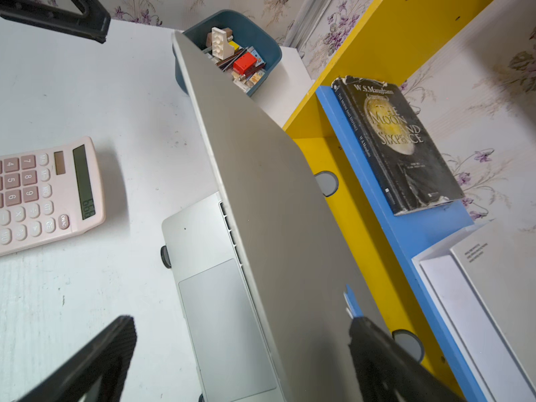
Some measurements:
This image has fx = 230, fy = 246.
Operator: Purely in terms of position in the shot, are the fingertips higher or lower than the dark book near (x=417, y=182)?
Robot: lower
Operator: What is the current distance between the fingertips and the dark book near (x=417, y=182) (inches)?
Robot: around 13.6 in
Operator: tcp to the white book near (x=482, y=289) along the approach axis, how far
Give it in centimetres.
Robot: around 11.2 cm
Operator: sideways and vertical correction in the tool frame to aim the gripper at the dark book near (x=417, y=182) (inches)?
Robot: 9.9 in to the right, 1.3 in down
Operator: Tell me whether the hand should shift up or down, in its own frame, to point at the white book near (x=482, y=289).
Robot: down
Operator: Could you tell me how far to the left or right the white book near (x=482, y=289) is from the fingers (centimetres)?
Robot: 25.6 cm to the right
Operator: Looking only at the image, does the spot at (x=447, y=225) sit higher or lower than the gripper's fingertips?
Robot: higher
